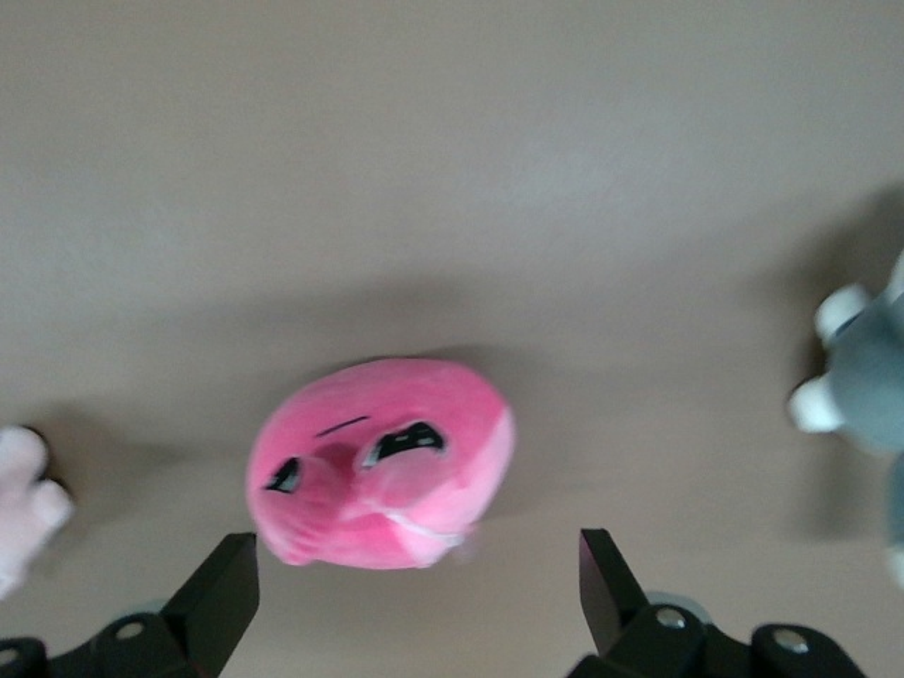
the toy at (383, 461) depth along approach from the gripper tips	0.114 metres
